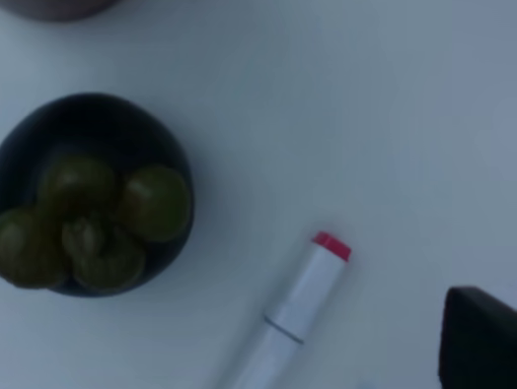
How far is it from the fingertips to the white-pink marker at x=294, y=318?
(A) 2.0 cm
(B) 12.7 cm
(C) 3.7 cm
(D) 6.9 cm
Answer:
(B)
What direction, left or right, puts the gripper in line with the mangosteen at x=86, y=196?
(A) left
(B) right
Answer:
(A)
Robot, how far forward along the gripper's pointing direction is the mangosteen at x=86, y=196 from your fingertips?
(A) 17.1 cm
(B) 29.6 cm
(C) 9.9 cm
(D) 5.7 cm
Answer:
(D)
